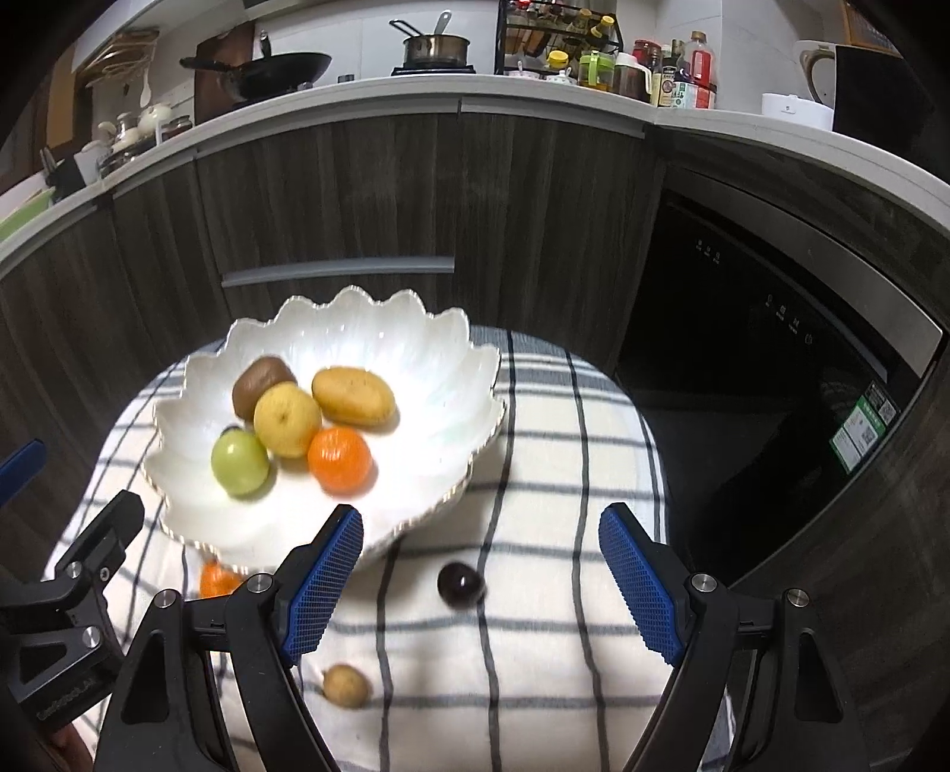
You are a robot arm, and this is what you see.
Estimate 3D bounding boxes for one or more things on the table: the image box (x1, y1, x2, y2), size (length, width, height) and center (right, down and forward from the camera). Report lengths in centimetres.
dark purple round fruit: [437, 562, 485, 609]; [2.6, 2.3, 2.3]; [-1.0, 12.0, 19.4] cm

